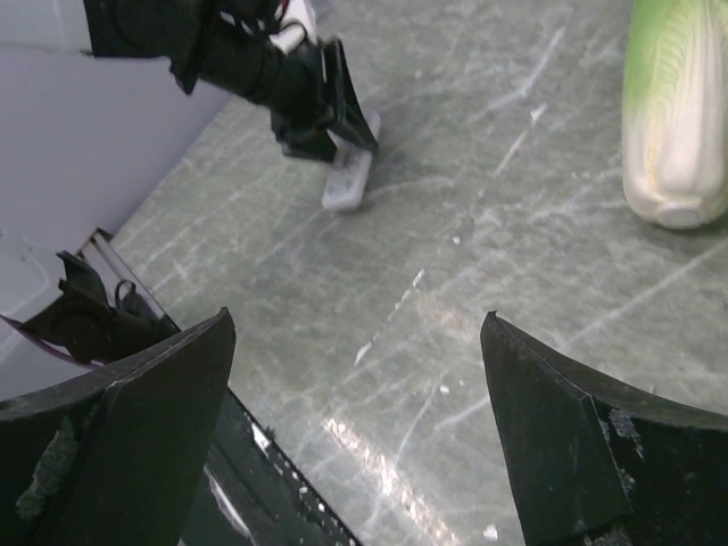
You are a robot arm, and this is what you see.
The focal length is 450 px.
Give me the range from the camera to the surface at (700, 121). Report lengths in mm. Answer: 304 mm
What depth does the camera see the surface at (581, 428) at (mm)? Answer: 78 mm
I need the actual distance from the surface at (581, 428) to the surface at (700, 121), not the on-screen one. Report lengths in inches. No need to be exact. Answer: 13 in
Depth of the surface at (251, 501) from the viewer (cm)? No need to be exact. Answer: 40 cm
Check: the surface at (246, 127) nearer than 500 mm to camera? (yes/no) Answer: no
